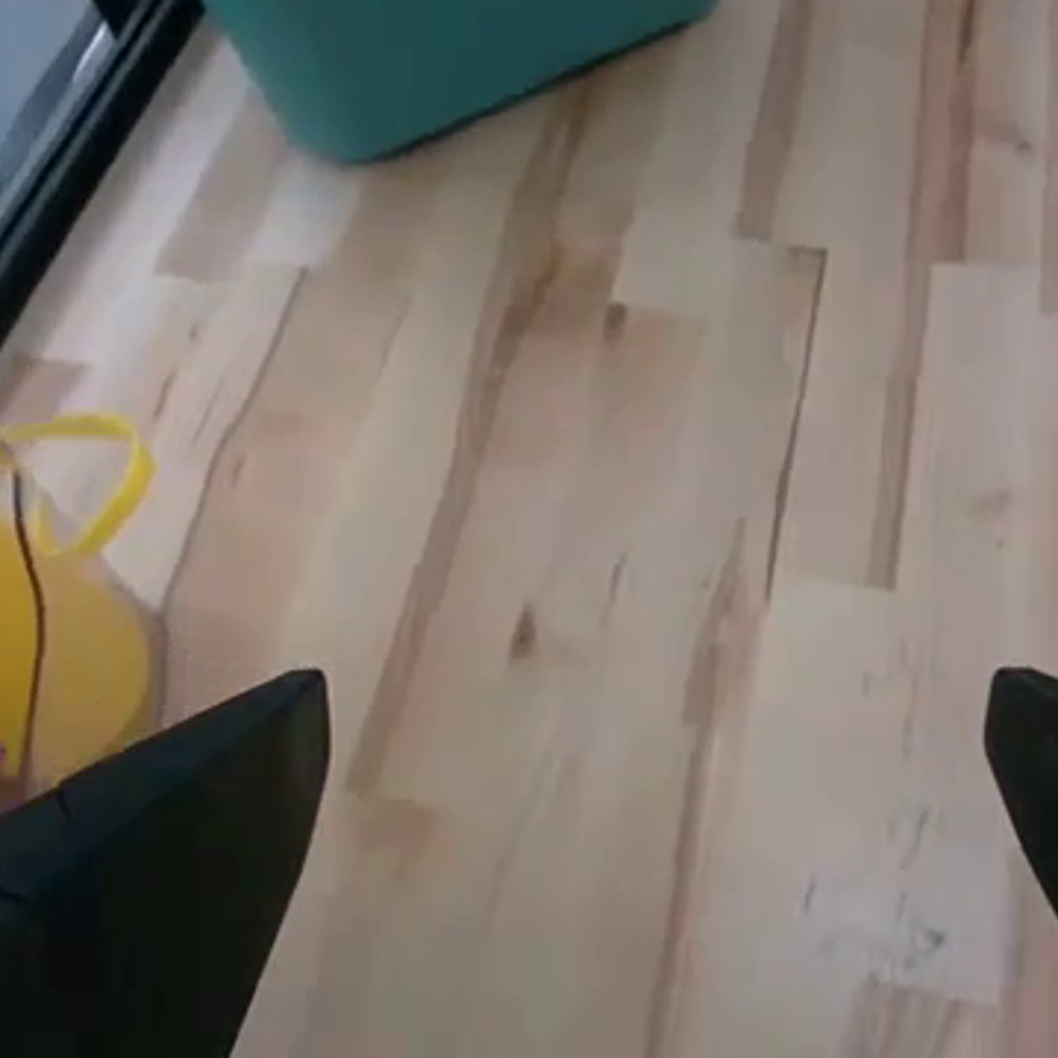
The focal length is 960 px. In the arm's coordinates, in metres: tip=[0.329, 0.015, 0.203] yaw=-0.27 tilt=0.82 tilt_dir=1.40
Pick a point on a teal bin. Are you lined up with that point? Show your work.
Teal bin: pixel (377, 72)
Spot straight below the gripper: (685, 906)
Gap right in the picture ≈ -0.114 m
Gap up in the picture ≈ 0.335 m
Picture right, in the arm's axes = (cos(yaw), sin(yaw)) = (cos(-0.27), sin(-0.27)) = (0.964, -0.267)
Picture up, in the arm's axes = (-sin(yaw), cos(yaw)) = (0.267, 0.964)
Move = gap right * picture right + gap up * picture up = -0.114 * (0.964, -0.267) + 0.335 * (0.267, 0.964) = (-0.020, 0.353) m
New position = tip + move = (0.329, 0.015) + (-0.020, 0.353) = (0.309, 0.368) m
Distance to move = sqrt((-0.020)^2 + 0.353^2) = 0.354 m
Lined up (within 0.02 m)? 0.354 >= 0.02, so no
